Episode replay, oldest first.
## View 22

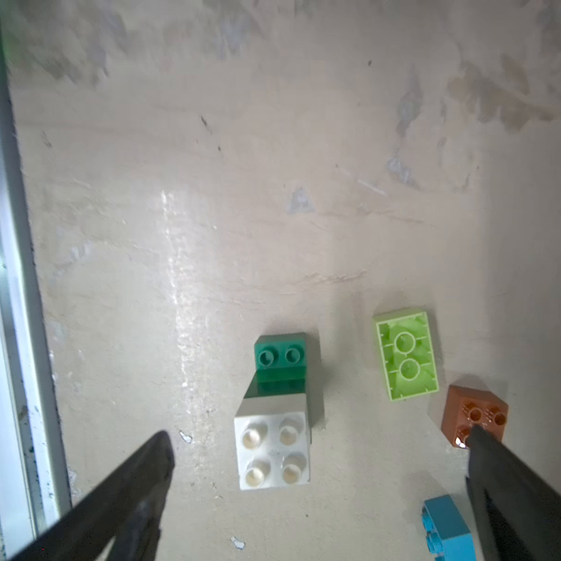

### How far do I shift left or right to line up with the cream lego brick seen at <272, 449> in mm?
22 millimetres left

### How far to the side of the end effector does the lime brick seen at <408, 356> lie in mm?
54 millimetres right

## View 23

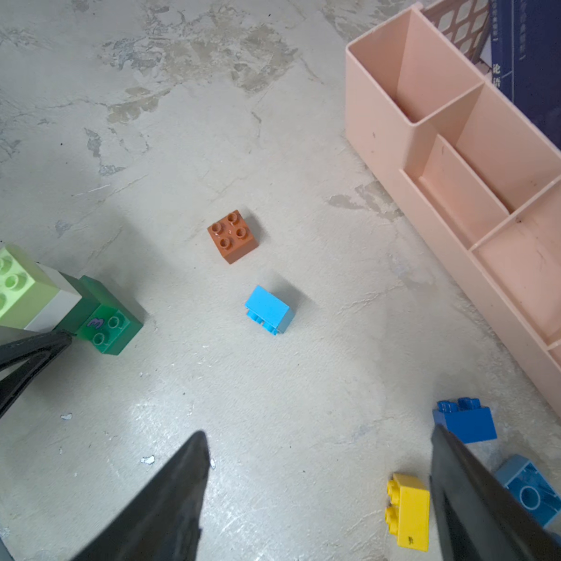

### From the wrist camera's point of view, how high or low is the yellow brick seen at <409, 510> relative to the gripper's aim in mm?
129 millimetres down

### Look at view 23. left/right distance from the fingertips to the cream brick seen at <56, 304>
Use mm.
179 millimetres left

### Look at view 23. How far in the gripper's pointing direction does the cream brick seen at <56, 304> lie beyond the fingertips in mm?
118 millimetres

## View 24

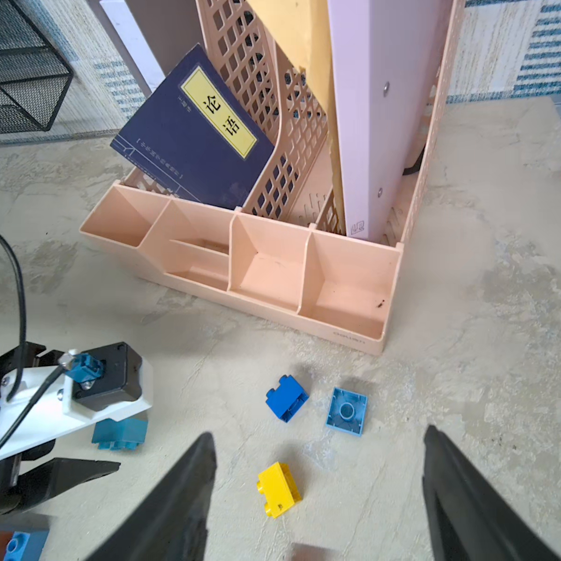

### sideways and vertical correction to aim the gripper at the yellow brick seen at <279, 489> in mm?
34 millimetres left, then 165 millimetres down

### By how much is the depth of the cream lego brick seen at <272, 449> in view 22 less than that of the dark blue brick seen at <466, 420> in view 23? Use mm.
77 millimetres

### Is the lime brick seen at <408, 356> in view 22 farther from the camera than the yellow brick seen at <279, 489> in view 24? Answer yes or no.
no

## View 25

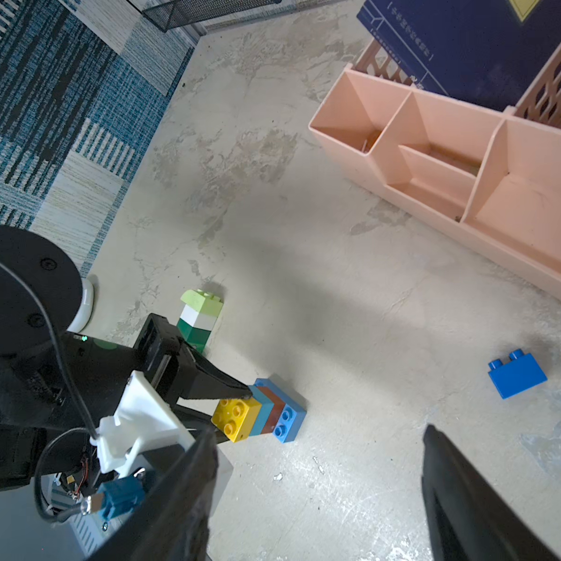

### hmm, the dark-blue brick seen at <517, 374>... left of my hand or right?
right

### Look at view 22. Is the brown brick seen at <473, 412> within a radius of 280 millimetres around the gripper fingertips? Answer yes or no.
yes

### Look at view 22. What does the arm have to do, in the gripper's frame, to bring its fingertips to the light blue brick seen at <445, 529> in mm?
78 millimetres right, then 134 millimetres down, then 50 millimetres forward

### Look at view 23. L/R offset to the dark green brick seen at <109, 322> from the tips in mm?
173 millimetres left

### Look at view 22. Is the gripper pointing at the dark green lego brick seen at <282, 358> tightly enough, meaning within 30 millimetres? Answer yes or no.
no

